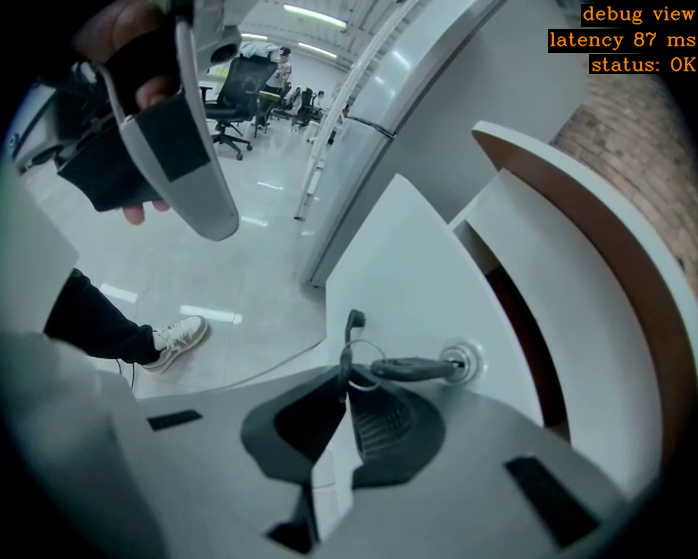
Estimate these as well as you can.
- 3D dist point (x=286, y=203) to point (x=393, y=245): 1.247 m
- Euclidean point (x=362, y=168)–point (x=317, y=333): 0.622 m
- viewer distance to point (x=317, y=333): 0.683 m
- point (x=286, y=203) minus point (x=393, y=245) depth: 0.991 m
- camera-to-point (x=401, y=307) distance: 0.114 m
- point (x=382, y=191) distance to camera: 0.437 m
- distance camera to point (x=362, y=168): 0.373 m
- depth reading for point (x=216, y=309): 0.534 m
